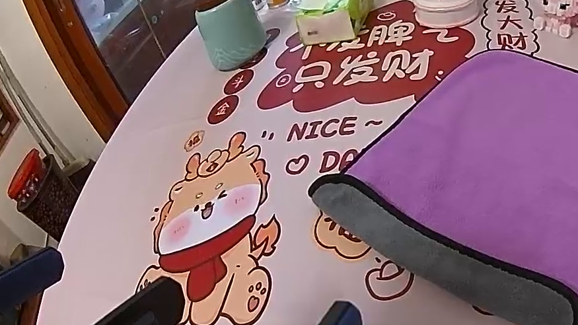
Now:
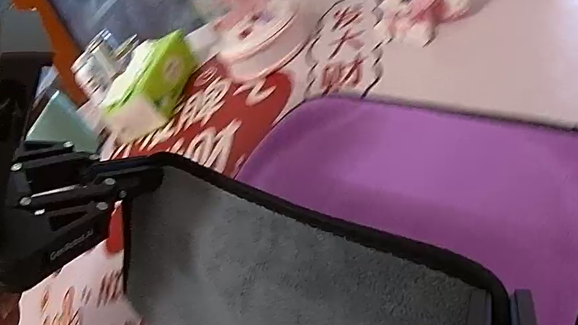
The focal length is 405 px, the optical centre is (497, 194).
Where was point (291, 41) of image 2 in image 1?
[472, 10]
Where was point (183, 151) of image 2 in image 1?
[381, 59]
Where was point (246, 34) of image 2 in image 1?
out of view
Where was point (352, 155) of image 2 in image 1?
[530, 84]
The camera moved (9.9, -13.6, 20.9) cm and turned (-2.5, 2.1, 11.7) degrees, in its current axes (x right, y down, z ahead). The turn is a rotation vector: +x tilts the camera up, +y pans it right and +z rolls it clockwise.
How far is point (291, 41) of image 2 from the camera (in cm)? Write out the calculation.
Match in image 1: (472, 10)
Lens distortion: too large to triangulate
Depth ~ 37.4 cm
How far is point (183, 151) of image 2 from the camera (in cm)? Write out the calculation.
Match in image 1: (381, 59)
Lens distortion: too large to triangulate
Depth ~ 32.7 cm
